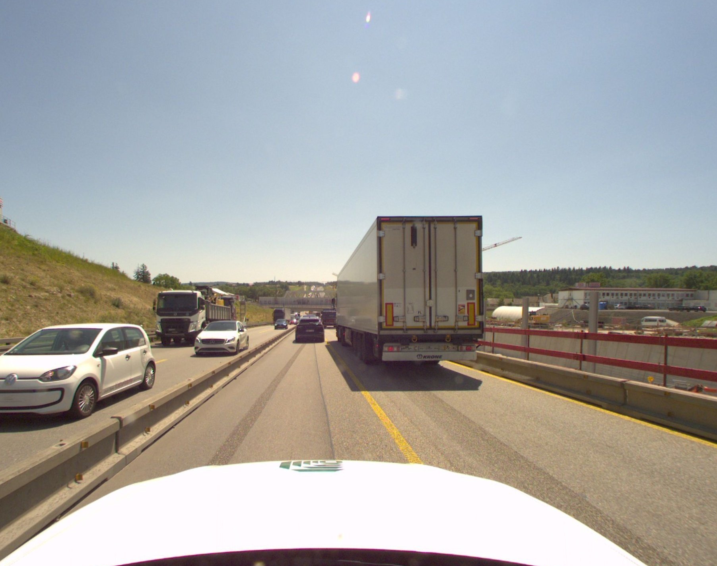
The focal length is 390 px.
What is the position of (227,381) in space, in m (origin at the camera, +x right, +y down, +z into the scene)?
(-2.98, 2.19, 8.28)

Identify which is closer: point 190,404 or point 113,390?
point 190,404

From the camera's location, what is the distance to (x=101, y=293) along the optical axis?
102 feet

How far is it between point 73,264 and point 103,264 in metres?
7.64

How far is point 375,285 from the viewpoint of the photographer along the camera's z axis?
10036 millimetres

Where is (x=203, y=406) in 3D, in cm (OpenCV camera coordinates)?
(-266, 209, 617)

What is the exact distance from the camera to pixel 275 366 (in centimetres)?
1159

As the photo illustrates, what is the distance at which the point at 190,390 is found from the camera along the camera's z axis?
590 cm

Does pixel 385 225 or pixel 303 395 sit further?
pixel 385 225

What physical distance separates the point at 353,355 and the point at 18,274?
2438cm

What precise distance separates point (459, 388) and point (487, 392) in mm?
587

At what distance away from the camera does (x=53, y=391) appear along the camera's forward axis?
544 cm

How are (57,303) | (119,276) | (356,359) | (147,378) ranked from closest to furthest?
(147,378) → (356,359) → (57,303) → (119,276)

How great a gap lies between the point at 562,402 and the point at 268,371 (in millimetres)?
6864

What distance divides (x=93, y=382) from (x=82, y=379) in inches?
6.4

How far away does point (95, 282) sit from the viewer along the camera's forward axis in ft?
109

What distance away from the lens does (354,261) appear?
1455cm

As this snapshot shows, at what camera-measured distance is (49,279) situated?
26.1 m

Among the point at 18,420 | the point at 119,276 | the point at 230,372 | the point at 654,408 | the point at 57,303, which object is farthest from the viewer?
the point at 119,276

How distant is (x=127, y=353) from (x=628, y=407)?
846cm

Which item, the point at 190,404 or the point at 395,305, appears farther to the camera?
the point at 395,305

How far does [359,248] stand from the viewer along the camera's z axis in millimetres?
13215

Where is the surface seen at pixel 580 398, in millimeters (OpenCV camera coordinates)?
(3922, 2086, 7417)
